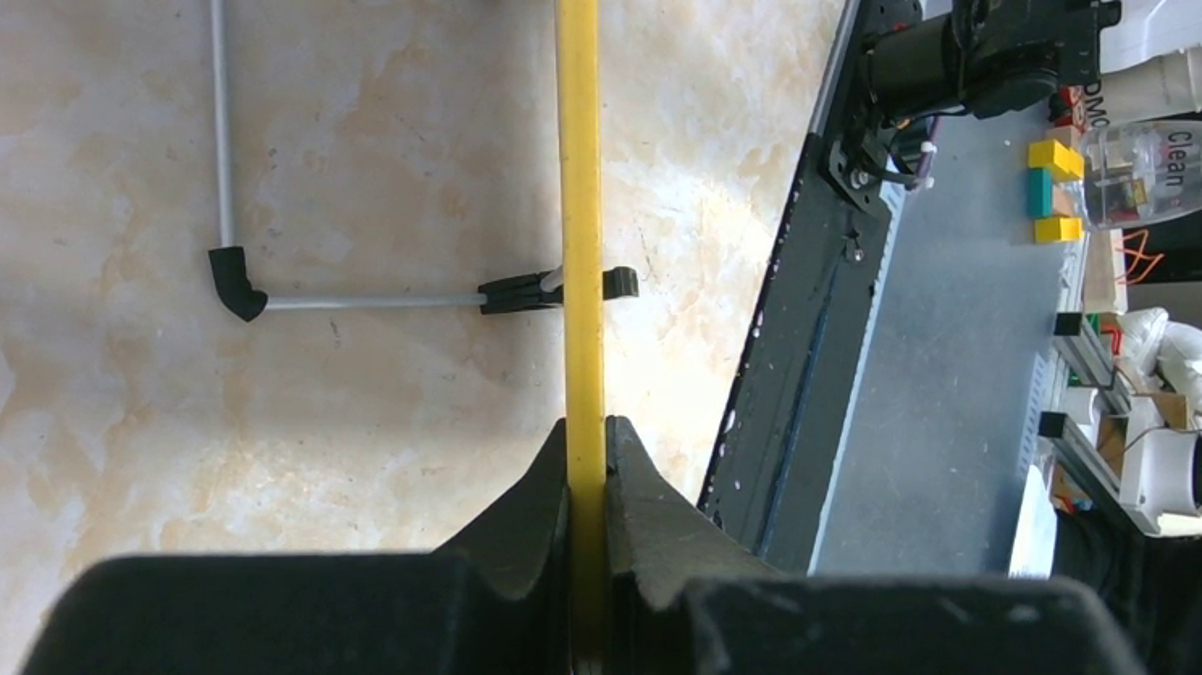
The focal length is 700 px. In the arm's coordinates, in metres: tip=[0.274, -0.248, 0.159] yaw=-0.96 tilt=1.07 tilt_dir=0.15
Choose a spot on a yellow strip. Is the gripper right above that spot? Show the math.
Yellow strip: pixel (584, 109)
Going straight down, the gripper lands at: (347, 407)
Gap right in the image ≈ -0.032 m (as if seen from straight overhead; perspective puts the point's pixel right of the landing spot)
Gap up in the image ≈ 0.052 m
Image right, in the arm's axes = (cos(yaw), sin(yaw)) = (cos(-0.96), sin(-0.96)) = (0.574, -0.819)
Image up, in the arm's axes = (-sin(yaw), cos(yaw)) = (0.819, 0.574)
Move = gap right × image right + gap up × image up = -0.032 × (0.574, -0.819) + 0.052 × (0.819, 0.574) = (0.024, 0.056) m
Target = tip + move = (0.274, -0.248) + (0.024, 0.056) = (0.298, -0.192) m
Distance to move = √(0.024² + 0.056²) = 0.061 m
Lined up (within 0.02 m)? 0.061 ≥ 0.02, so no
